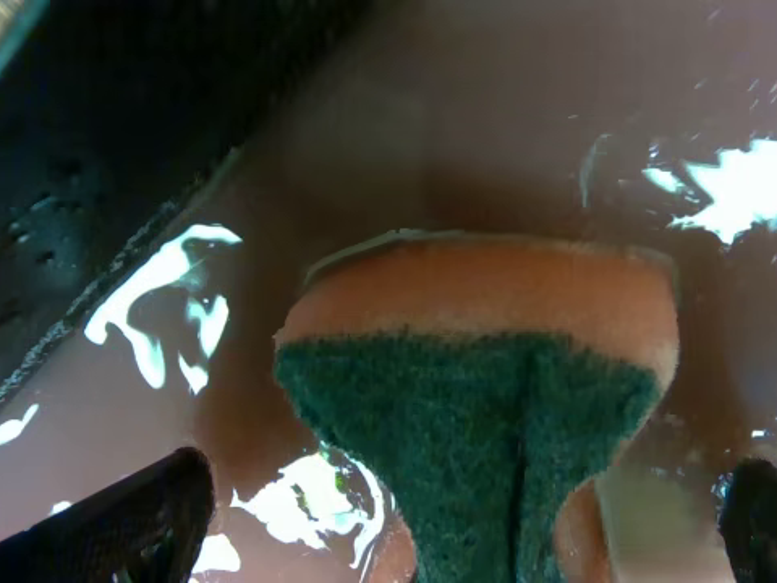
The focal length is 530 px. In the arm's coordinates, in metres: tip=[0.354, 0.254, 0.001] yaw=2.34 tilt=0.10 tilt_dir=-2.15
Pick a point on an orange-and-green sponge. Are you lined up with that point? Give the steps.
Orange-and-green sponge: pixel (481, 389)
Going straight down, the gripper lands at: (461, 479)
Gap right in the image ≈ 0.002 m
Gap up in the image ≈ 0.027 m
Image right, in the arm's axes = (cos(yaw), sin(yaw)) = (cos(2.34), sin(2.34)) = (-0.696, 0.718)
Image up, in the arm's axes = (-sin(yaw), cos(yaw)) = (-0.718, -0.696)
Move = gap right * image right + gap up * image up = 0.002 * (-0.696, 0.718) + 0.027 * (-0.718, -0.696) = (-0.021, -0.017) m
Target = tip + move = (0.354, 0.254) + (-0.021, -0.017) = (0.333, 0.237) m
Distance to move = sqrt((-0.021)^2 + (-0.017)^2) = 0.027 m
Lined up (within 0.02 m)? 0.027 >= 0.02, so no
